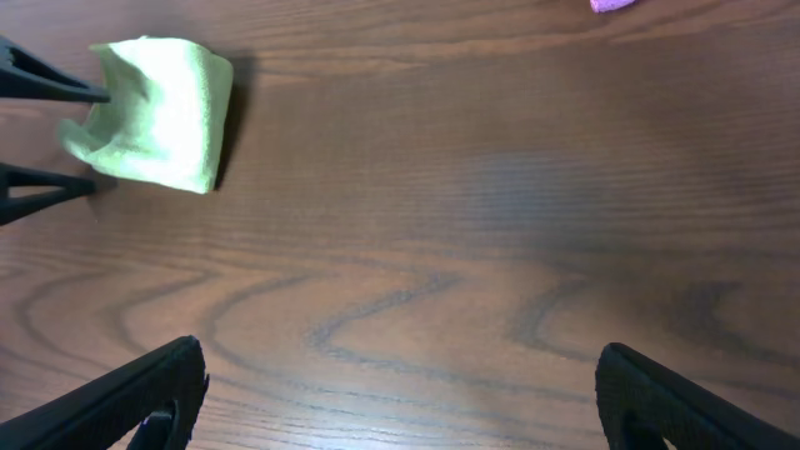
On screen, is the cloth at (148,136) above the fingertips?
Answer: yes
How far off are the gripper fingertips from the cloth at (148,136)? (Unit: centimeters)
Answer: 36.2
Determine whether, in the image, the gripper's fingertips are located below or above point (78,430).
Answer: above
